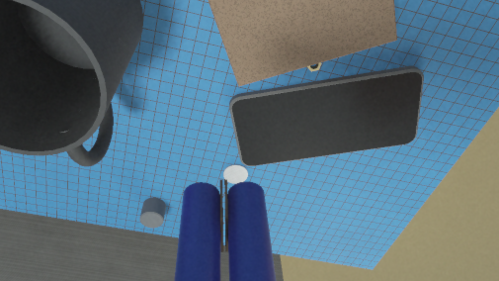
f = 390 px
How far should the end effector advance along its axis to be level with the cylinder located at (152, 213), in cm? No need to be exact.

roughly 15 cm

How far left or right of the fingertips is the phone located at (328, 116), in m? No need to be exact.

right 0.09 m

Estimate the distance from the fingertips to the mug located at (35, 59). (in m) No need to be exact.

roughly 0.20 m

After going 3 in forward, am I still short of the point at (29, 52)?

yes

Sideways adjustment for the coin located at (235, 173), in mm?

right 13 mm

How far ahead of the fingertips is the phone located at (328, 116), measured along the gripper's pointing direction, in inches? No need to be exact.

roughly 6 in

